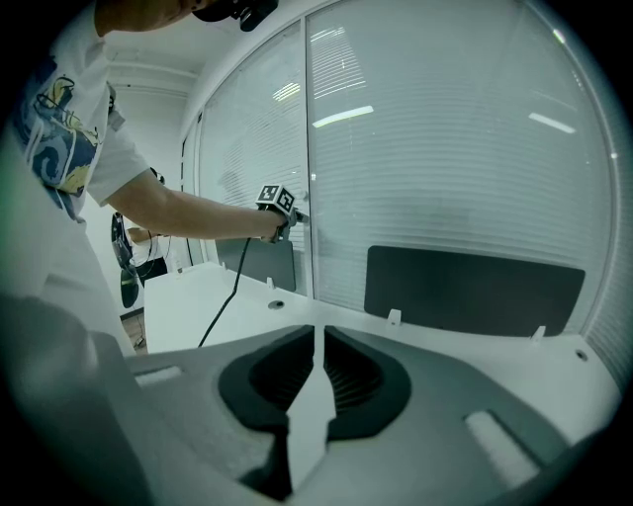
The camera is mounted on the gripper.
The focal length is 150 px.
From the camera's point of view, which is nearer: the spot at (x=347, y=234) or the spot at (x=285, y=245)?
Checking the spot at (x=347, y=234) against the spot at (x=285, y=245), the one with less depth is the spot at (x=347, y=234).

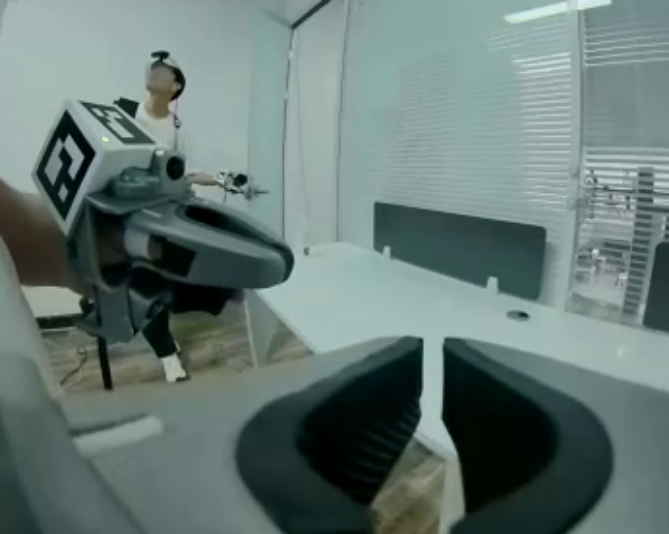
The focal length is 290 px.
From the camera's point of view, which is nearer: the spot at (x=418, y=148) or the spot at (x=287, y=146)?
Checking the spot at (x=418, y=148) against the spot at (x=287, y=146), the one with less depth is the spot at (x=418, y=148).

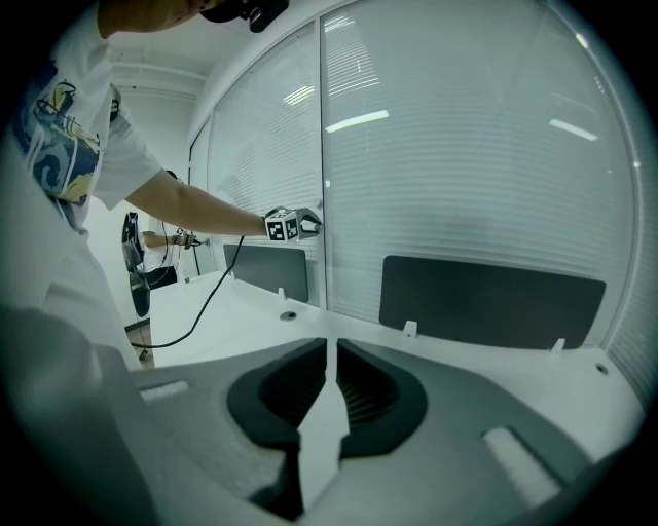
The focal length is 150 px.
From the camera's point of view, which is nearer: the spot at (x=289, y=239) or the spot at (x=389, y=227)?
Checking the spot at (x=289, y=239) against the spot at (x=389, y=227), the one with less depth is the spot at (x=289, y=239).

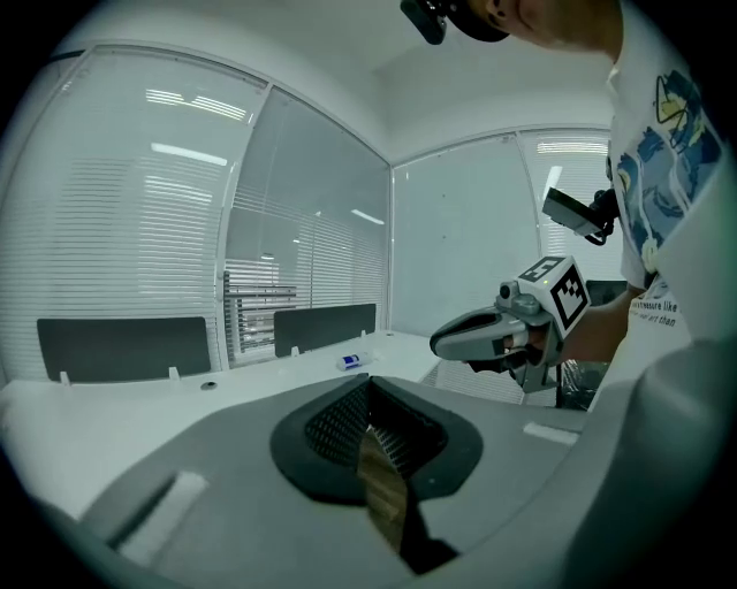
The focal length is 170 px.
From the camera's point of view, which is nearer: the spot at (x=471, y=339) or the spot at (x=319, y=175)?
Checking the spot at (x=471, y=339) against the spot at (x=319, y=175), the one with less depth is the spot at (x=471, y=339).

